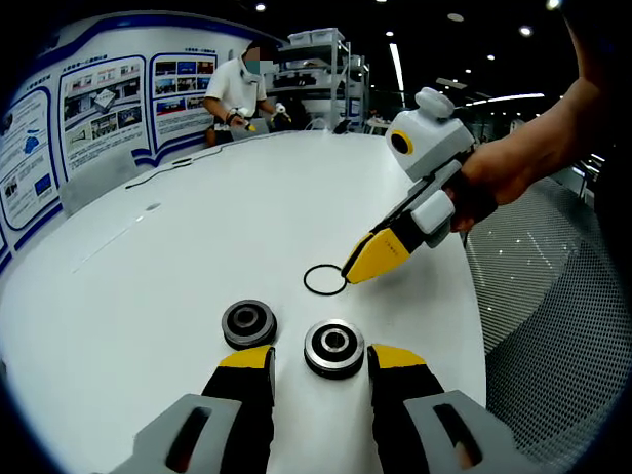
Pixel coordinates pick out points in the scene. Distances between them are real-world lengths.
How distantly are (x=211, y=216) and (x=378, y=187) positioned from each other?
1.122ft

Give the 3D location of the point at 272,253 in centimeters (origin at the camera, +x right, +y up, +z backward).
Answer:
(-5.1, -2.0, -25.0)

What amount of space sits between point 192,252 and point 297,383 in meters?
0.210

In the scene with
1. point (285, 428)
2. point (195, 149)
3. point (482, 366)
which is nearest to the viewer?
point (285, 428)

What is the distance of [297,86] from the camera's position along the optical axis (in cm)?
206.4

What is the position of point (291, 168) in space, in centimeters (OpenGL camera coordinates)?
(-6.6, 18.7, -57.2)

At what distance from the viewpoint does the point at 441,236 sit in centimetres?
16.2

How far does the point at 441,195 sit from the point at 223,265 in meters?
0.228

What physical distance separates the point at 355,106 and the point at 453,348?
13.084ft

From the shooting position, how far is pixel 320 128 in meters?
1.776

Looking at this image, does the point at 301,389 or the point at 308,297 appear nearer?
the point at 301,389

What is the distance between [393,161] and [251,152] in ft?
1.859

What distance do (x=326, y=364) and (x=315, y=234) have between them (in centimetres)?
18.6

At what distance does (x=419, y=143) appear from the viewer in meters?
0.165

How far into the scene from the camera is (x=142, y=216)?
1.150ft

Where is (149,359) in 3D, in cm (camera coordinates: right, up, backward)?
(-14.2, -10.2, -12.1)

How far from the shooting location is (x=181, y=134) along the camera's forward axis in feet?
6.223

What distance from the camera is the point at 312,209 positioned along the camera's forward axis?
35.0cm

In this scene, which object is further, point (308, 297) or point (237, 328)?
point (308, 297)

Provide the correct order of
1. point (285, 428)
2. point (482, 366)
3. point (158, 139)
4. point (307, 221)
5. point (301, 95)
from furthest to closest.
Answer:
point (301, 95), point (158, 139), point (307, 221), point (482, 366), point (285, 428)

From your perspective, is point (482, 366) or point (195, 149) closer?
point (482, 366)

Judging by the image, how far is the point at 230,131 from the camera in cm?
136.8

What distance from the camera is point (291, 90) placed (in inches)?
85.11
